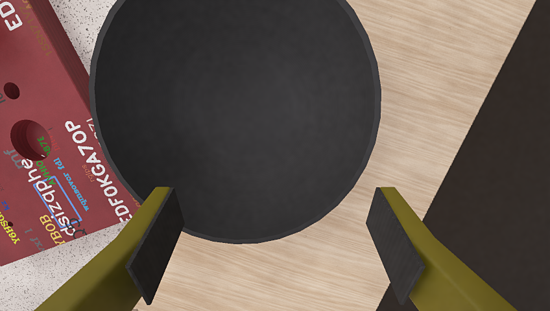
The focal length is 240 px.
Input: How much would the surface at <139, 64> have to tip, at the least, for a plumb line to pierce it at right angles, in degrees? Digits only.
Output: 55
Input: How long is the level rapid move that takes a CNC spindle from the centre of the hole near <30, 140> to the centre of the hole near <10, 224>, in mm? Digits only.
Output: 70
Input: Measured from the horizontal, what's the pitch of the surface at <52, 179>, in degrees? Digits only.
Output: 0
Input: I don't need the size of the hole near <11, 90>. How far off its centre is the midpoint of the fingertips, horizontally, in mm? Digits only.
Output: 178
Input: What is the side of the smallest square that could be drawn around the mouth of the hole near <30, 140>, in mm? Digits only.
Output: 28
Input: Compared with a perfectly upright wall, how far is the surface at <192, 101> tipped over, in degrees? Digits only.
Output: 85
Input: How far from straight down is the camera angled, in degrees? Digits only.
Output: 14
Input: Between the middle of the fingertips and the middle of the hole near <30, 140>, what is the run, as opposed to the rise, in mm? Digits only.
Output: 168
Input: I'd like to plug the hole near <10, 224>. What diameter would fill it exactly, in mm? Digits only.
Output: 4
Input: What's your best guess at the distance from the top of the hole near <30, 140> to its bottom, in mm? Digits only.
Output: 10
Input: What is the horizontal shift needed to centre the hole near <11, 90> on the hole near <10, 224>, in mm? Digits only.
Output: 99
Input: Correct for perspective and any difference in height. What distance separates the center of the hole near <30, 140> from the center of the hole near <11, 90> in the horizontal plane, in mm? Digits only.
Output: 33
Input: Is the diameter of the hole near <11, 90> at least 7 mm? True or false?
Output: True
